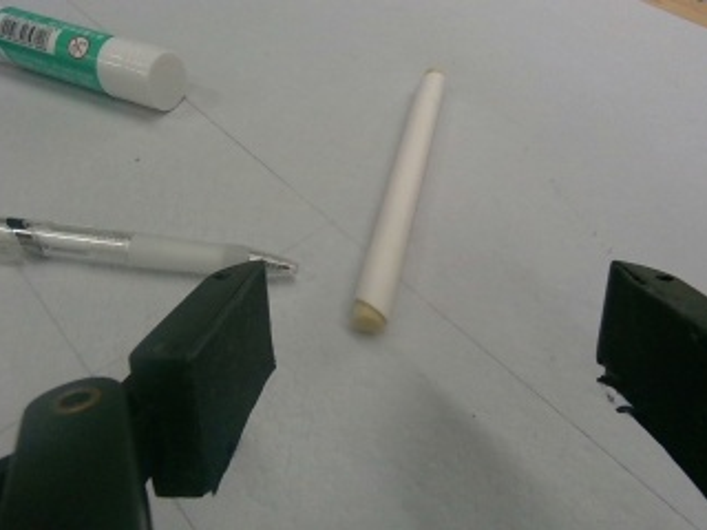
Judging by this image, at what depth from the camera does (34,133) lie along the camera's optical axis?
0.213 metres

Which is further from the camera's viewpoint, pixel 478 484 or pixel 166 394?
pixel 478 484

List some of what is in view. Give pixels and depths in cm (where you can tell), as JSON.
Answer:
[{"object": "clear pen", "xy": [91, 244]}, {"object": "green-and-white glue stick", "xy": [74, 56], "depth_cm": 21.2}, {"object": "white stick", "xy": [401, 199], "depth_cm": 18.2}]

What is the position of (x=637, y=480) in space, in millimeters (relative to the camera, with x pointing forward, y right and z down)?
(130, 81, 62)

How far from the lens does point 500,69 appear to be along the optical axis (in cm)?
25.6

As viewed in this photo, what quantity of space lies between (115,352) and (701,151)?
26.4 centimetres

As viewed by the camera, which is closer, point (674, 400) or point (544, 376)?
point (674, 400)

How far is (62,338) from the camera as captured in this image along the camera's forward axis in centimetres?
15.4

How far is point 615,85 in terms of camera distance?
0.252 m

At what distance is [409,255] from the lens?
0.177 meters

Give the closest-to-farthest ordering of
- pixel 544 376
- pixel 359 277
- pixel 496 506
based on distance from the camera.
pixel 496 506
pixel 544 376
pixel 359 277

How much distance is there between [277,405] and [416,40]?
220 mm

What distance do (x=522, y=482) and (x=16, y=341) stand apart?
0.155 metres

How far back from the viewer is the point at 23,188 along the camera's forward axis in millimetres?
193

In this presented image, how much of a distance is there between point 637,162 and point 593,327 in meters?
0.101

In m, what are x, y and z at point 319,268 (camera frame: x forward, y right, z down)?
(0.172, -0.012, 0.001)

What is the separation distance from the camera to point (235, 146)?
210 millimetres

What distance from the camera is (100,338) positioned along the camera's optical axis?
0.154m
